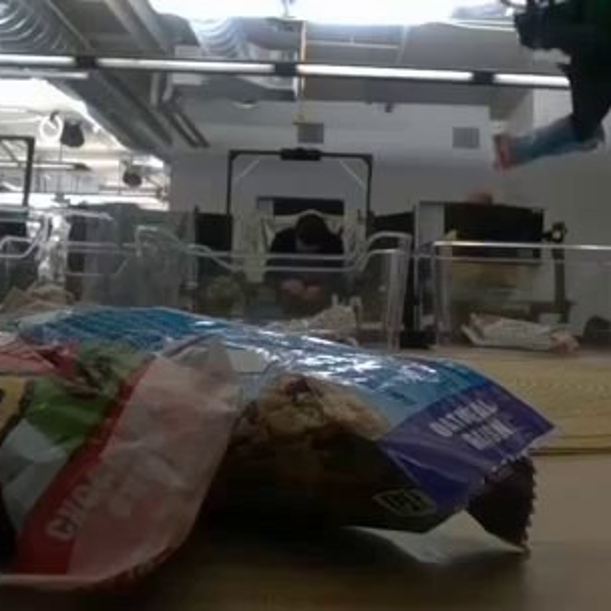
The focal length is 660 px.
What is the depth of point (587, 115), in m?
0.64
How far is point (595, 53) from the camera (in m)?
0.55
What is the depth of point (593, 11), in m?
0.61
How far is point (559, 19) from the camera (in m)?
0.63
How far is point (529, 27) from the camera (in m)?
0.63
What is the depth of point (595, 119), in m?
0.64
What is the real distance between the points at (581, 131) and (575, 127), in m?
0.007
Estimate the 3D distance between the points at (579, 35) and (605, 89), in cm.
8.2
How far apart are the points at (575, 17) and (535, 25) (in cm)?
3.8
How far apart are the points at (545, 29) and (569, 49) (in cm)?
2.9
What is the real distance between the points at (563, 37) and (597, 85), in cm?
8.2
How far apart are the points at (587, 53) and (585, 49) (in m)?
0.004
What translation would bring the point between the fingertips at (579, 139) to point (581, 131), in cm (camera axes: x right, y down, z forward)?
-0.2, -0.6, -1.0
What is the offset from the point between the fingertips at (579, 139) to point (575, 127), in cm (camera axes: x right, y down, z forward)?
-0.7, -1.1, -0.8
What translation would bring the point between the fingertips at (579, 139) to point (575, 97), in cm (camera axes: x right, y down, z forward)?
-1.1, -3.8, -2.0
